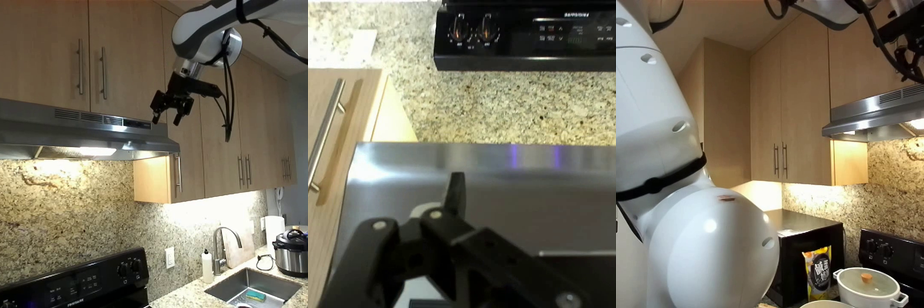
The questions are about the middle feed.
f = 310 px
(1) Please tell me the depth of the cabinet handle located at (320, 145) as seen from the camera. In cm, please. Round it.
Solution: 44 cm
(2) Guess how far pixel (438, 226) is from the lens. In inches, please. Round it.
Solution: 4 in
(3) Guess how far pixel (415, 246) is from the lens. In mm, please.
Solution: 113 mm
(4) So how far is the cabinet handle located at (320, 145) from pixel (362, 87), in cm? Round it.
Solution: 13 cm
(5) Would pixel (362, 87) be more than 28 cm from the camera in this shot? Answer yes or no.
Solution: Yes
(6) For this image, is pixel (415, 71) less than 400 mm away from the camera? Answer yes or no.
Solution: No
